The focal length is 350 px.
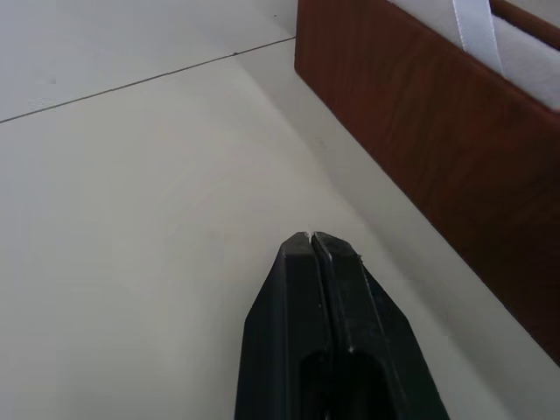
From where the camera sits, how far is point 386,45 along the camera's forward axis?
0.11 m

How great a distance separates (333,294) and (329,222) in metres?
0.06

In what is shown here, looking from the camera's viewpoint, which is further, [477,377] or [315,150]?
[315,150]

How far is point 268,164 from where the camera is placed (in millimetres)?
134

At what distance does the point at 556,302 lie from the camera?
87 millimetres

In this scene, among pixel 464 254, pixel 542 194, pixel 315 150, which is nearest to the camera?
pixel 542 194

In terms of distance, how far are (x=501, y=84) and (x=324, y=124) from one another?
2.96 inches

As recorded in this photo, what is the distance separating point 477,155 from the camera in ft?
0.31

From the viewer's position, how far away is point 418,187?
4.70 inches

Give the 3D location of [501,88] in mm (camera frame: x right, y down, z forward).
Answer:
(53, -29, 82)

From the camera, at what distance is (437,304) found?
10.4cm

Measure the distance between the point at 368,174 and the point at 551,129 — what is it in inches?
2.50

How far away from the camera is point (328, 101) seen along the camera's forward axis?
151 millimetres

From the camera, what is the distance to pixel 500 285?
10.2 centimetres

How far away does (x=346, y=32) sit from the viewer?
125 mm

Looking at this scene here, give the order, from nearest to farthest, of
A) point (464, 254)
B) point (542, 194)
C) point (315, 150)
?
point (542, 194) < point (464, 254) < point (315, 150)

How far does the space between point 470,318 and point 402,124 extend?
0.06 metres

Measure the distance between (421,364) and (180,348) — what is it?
6.0 centimetres

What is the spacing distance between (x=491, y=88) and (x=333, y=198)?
0.06 m

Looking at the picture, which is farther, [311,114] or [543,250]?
[311,114]

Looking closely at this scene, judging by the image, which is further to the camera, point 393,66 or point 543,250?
point 393,66

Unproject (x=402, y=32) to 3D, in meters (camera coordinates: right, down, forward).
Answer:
(0.037, -0.053, 0.102)

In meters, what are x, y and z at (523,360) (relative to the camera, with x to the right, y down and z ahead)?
(0.068, 0.042, 0.095)
